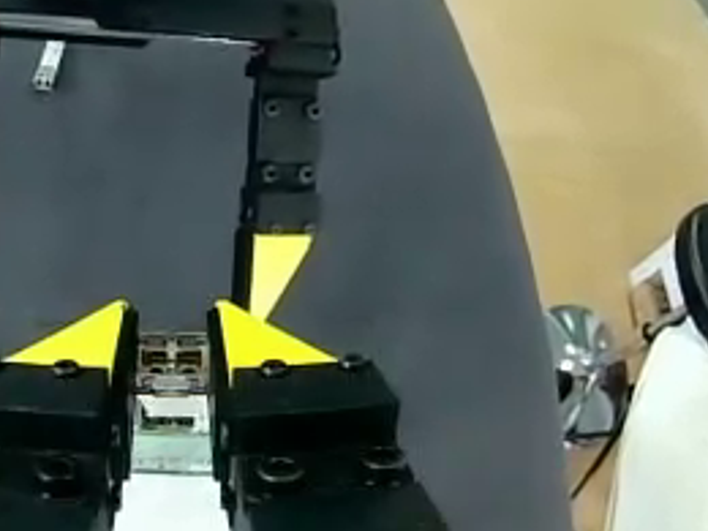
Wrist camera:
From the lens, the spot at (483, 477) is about 13.3 inches away.
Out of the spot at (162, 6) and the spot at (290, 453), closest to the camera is the spot at (290, 453).
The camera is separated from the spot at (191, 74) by 15.6 inches.
